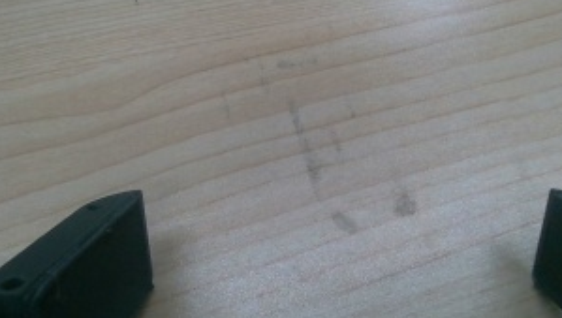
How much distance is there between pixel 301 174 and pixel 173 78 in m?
0.052

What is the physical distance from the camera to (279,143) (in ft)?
0.389

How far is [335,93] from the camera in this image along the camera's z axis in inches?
4.95

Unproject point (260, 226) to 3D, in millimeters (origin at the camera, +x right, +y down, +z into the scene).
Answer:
(-5, 18, 108)

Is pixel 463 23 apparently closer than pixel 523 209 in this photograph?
No

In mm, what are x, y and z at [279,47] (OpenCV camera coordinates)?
(-1, -36, 136)

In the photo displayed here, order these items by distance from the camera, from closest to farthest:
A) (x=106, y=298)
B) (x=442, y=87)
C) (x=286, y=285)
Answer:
(x=106, y=298) → (x=286, y=285) → (x=442, y=87)

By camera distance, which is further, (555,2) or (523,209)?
(555,2)

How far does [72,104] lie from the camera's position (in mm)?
129

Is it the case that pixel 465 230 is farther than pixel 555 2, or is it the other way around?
pixel 555 2

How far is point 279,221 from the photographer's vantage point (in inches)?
4.26

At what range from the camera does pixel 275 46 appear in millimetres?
136

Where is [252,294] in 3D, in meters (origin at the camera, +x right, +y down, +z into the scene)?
(-0.007, 0.034, 0.100)

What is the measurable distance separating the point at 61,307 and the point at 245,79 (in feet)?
0.284

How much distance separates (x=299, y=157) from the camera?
11.6cm

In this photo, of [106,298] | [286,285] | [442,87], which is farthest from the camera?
[442,87]

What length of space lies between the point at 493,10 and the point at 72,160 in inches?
5.67

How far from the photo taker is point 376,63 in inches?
5.14

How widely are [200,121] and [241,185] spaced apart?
25 millimetres

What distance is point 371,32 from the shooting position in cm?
13.7

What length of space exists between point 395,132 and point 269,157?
0.122 ft

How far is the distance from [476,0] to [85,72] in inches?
5.27

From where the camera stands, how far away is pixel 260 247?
105 millimetres
